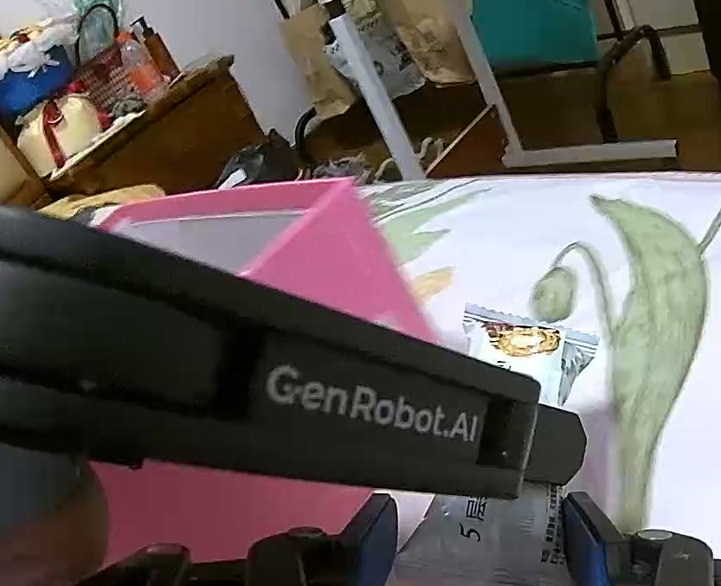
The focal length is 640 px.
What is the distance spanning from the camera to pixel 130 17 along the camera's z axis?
1.60m

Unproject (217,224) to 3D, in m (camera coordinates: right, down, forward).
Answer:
(-0.083, -0.040, 0.368)

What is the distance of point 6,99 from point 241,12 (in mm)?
826

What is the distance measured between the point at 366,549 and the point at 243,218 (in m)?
0.26

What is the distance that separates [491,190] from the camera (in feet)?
1.44

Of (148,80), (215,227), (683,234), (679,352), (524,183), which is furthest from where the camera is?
(148,80)

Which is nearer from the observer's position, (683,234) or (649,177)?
(683,234)

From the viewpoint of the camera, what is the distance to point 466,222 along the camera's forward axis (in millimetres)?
412

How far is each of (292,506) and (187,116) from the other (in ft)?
4.11

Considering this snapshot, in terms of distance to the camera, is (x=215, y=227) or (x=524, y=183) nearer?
(x=215, y=227)

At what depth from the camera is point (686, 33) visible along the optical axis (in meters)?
1.38

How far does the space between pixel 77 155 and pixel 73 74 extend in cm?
23.7

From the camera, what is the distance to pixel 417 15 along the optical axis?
57.64 inches

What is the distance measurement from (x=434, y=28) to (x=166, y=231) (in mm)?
1223

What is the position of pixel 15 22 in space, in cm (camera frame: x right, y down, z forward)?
(-89.9, -69.5, 136.9)

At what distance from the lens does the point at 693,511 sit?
179 mm

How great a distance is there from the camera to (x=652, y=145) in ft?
3.76

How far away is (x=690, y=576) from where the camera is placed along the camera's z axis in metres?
0.07

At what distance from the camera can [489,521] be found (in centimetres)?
12.6

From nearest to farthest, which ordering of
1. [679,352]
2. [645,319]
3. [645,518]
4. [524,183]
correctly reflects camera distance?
1. [645,518]
2. [679,352]
3. [645,319]
4. [524,183]

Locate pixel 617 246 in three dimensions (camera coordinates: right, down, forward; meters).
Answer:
(0.130, -0.026, 0.313)

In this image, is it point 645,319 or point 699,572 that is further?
point 645,319

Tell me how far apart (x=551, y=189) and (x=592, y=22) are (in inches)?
48.47
